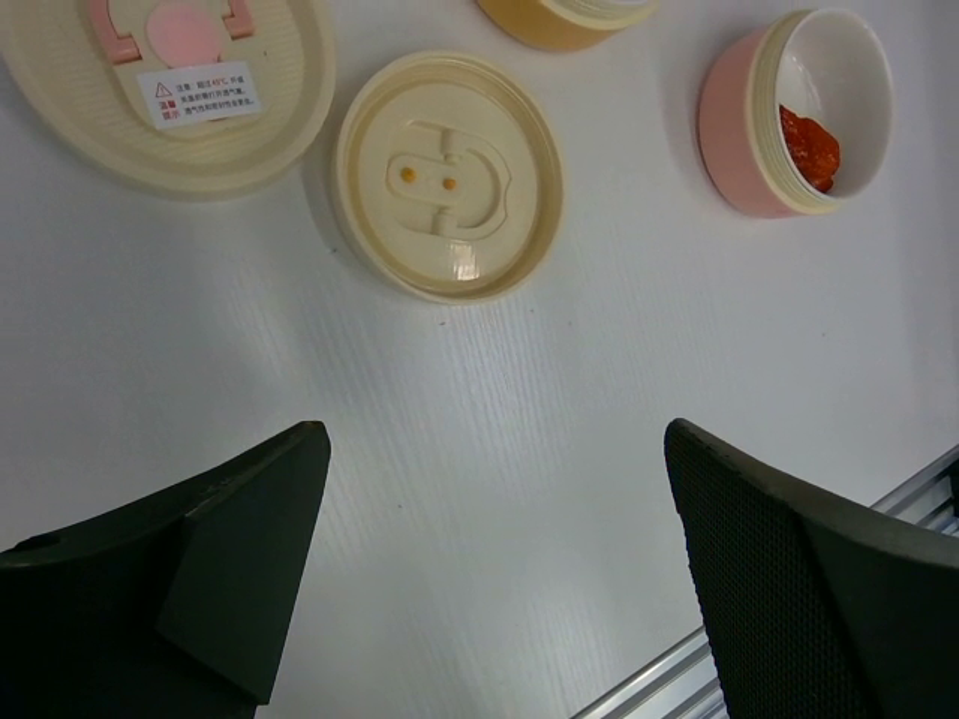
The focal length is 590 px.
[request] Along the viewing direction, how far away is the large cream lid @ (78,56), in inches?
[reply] about 8.1 inches
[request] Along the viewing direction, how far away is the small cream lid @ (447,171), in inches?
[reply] about 11.0 inches
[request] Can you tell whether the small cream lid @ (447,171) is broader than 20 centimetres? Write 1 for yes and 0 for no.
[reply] 0
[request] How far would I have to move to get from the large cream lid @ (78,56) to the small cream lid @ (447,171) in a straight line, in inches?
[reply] about 5.8 inches
